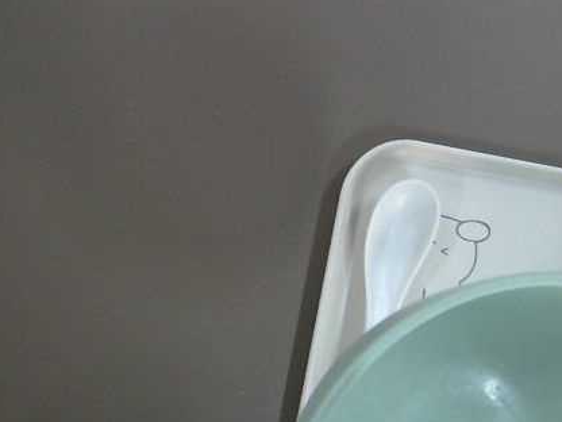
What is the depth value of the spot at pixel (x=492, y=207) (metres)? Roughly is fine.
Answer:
0.35 metres
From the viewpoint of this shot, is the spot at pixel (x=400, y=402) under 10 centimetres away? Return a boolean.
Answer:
false
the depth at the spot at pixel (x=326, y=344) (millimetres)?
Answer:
329 millimetres
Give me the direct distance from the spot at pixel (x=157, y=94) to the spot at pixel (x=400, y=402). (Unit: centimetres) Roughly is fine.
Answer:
21 centimetres
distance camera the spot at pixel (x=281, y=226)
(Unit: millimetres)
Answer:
339 millimetres
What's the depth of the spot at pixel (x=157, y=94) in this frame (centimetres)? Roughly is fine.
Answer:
33 centimetres
